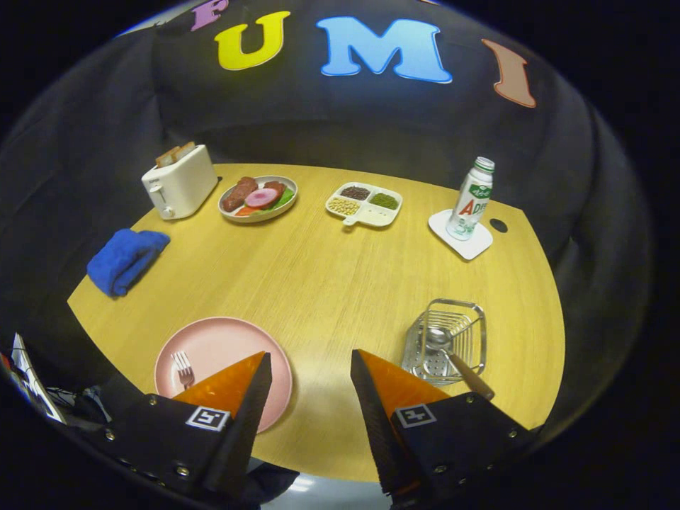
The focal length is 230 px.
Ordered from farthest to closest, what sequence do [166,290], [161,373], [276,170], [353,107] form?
[276,170] > [353,107] > [166,290] > [161,373]

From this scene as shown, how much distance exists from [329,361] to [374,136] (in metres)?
0.652

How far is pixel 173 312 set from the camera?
293 millimetres

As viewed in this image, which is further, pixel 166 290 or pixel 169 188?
pixel 169 188

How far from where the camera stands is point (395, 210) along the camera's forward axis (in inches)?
19.34

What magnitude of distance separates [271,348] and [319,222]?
310 millimetres

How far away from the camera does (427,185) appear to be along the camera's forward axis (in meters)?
0.640

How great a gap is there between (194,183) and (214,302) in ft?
1.224

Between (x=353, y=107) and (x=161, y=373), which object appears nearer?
(x=161, y=373)

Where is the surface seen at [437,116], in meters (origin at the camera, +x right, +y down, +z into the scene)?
(0.283, -0.438, 0.491)

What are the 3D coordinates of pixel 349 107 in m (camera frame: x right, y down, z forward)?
(0.043, -0.487, 0.541)

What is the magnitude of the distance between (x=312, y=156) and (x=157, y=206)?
498 mm

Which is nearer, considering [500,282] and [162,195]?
[500,282]

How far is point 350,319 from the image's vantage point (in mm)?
305

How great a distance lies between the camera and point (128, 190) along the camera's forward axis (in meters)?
0.679

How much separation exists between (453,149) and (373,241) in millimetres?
434

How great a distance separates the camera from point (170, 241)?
0.422 meters

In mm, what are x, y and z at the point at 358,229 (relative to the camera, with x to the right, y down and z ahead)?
(38, -59, 461)

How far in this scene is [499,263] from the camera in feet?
1.280

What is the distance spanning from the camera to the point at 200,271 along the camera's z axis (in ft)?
1.189

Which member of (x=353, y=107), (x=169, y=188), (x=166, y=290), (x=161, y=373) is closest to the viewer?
(x=161, y=373)

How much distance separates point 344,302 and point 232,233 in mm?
289

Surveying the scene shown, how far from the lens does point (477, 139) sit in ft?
1.623
